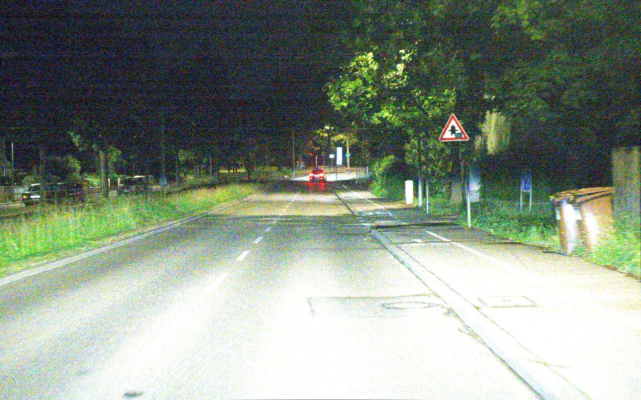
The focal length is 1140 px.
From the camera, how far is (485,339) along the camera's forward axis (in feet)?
35.8

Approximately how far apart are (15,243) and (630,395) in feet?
51.0

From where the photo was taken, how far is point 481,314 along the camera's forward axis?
12146 mm

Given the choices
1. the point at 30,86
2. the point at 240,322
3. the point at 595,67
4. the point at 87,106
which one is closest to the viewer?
the point at 240,322

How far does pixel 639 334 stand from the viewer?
10.2 meters

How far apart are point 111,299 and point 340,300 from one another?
9.67 feet

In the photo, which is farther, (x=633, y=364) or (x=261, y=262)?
(x=261, y=262)

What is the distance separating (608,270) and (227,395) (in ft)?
33.4

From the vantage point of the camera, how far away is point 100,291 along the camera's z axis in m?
15.7

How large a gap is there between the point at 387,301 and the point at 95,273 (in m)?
6.18

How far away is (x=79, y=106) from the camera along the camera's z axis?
66134 millimetres

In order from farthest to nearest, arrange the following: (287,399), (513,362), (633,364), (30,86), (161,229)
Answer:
(30,86)
(161,229)
(513,362)
(633,364)
(287,399)

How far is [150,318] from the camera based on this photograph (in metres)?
12.7

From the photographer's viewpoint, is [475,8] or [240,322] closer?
[240,322]

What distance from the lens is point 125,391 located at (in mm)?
8253

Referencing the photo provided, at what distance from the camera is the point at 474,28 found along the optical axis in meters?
26.2

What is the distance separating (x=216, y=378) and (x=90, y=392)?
1032 millimetres

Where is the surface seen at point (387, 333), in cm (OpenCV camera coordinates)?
(70, 139, 1165)

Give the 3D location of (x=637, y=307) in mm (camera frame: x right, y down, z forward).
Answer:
(3501, 1217, 12541)

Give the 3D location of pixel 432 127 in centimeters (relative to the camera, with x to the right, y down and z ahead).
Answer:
(471, -282, 4740)

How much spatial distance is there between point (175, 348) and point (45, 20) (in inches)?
2153

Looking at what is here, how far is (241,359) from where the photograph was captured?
981 cm

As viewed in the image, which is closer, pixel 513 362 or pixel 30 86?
pixel 513 362
